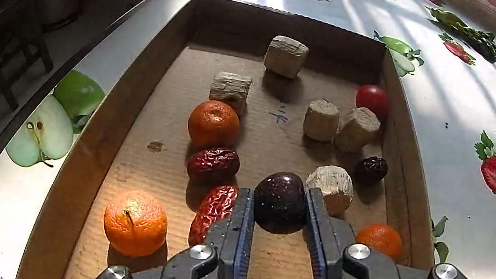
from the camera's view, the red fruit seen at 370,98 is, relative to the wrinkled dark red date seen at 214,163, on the right.
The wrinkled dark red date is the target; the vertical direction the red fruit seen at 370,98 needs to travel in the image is down.
